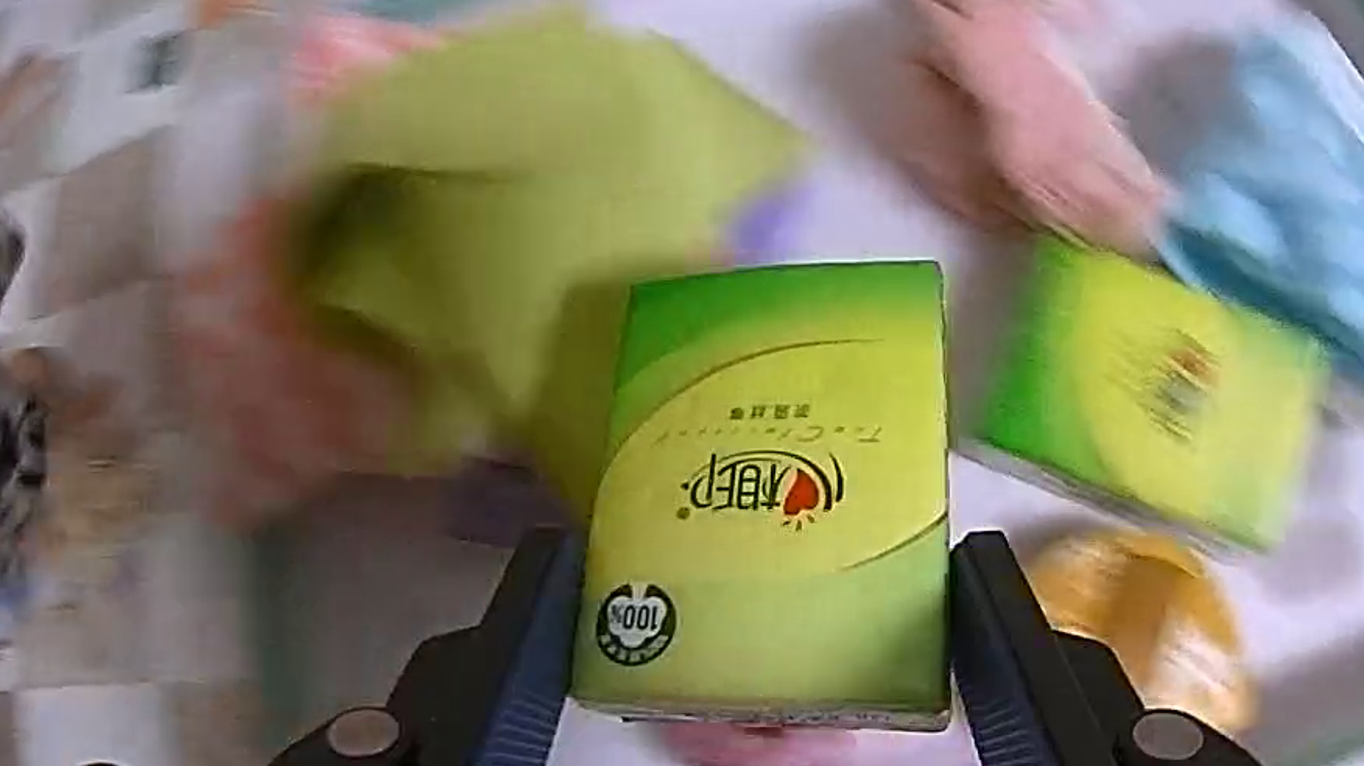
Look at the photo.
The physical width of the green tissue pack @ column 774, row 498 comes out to 4 cm.
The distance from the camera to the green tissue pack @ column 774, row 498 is 12 cm.
